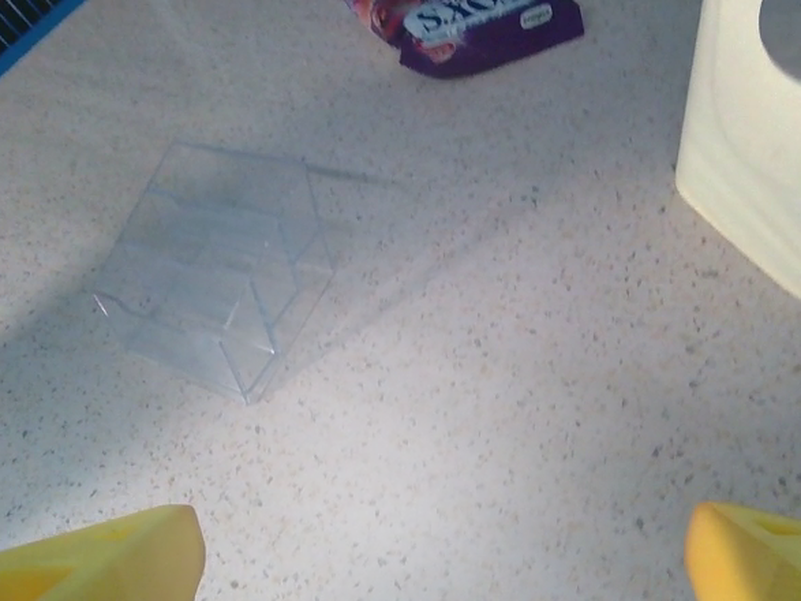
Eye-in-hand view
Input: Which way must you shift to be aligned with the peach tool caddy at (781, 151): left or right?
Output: Right
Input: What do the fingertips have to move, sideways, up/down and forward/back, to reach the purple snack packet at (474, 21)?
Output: 2.3 cm to the right, 10.2 cm up and 34.0 cm forward
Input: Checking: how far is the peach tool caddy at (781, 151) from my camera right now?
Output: Around 20.9 cm
